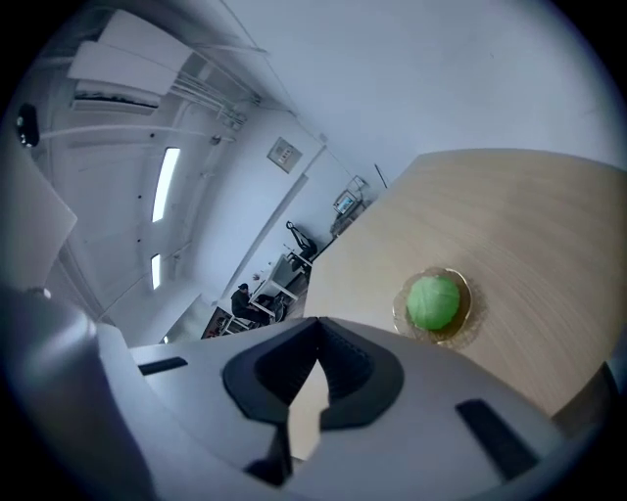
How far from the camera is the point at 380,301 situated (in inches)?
14.57

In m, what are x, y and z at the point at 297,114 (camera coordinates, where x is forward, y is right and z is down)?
(2.032, -0.326, -2.328)

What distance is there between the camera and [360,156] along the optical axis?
1732 millimetres

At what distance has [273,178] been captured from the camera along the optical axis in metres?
2.722

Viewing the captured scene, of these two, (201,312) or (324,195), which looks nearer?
(324,195)

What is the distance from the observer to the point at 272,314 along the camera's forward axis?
132.72 inches

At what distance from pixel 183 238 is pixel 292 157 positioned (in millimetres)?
3514

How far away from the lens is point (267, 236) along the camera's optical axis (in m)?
3.362

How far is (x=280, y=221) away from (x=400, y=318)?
313.3cm

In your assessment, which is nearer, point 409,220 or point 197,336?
point 409,220

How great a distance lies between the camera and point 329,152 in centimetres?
244.0

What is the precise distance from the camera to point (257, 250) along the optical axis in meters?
3.549

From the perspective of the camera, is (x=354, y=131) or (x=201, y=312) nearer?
(x=354, y=131)

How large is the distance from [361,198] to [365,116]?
77.91 inches

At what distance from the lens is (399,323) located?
11.10 inches

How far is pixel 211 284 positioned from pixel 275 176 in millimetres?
4065

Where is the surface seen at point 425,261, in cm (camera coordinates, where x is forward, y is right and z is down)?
(32.3, 27.6, 3.2)

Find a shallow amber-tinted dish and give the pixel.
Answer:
[460,330]

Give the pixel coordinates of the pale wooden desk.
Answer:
(529, 206)
